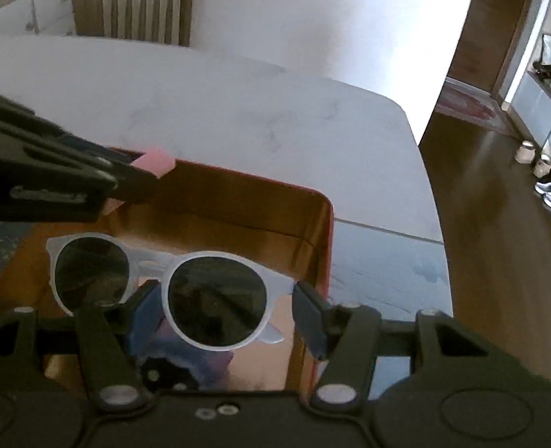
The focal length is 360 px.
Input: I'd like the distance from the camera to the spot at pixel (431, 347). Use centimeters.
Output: 7.5 cm
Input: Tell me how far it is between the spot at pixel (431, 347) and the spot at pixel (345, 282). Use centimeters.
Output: 20.9 cm
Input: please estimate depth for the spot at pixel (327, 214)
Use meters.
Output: 0.246 m
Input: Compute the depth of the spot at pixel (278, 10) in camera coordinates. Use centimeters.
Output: 101.6 cm
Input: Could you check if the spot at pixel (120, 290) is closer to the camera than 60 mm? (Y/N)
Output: N
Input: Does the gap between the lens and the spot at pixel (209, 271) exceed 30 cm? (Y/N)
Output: N
